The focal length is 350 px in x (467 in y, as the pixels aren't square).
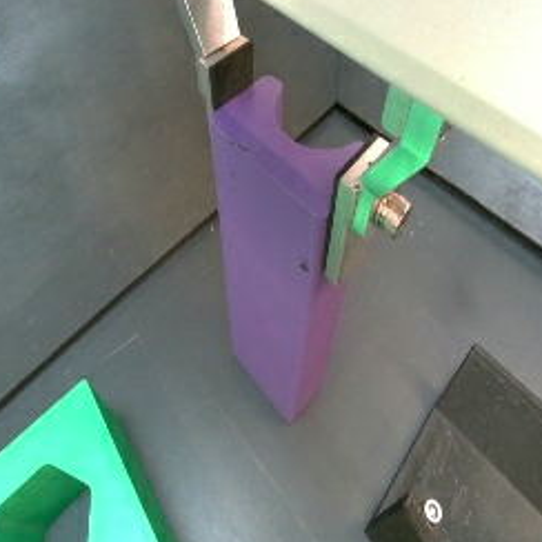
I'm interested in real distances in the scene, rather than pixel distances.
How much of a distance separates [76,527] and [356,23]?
0.244 metres

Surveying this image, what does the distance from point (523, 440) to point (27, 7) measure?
37.6 centimetres

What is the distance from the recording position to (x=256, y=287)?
0.171 m

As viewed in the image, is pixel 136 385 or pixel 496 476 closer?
pixel 496 476

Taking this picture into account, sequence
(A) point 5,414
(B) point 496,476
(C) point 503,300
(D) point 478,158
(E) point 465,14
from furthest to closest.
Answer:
(D) point 478,158 → (C) point 503,300 → (A) point 5,414 → (B) point 496,476 → (E) point 465,14

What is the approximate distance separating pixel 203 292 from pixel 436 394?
0.181 metres

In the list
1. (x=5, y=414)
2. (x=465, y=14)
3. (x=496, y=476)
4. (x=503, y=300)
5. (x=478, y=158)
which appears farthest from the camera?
(x=478, y=158)

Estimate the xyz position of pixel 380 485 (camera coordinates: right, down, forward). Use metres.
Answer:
(0.068, 0.100, 0.216)

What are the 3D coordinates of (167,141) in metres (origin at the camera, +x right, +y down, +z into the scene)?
(-0.085, -0.080, 0.281)

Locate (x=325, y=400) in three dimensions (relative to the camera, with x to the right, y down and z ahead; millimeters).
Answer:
(37, 67, 240)

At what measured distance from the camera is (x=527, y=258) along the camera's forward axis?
0.290 metres

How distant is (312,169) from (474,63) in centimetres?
6.4

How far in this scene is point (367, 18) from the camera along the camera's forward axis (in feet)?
0.238

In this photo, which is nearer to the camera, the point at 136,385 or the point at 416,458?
the point at 416,458

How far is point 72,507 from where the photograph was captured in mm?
210

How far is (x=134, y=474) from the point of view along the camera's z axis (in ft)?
0.617

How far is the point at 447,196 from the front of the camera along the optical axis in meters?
0.321

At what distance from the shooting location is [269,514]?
209mm

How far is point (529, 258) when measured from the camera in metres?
0.290

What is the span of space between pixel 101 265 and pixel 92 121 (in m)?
0.081

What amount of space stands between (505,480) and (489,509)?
1.8 cm

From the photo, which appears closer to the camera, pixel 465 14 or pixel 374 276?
pixel 465 14

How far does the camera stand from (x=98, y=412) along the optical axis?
0.612 feet
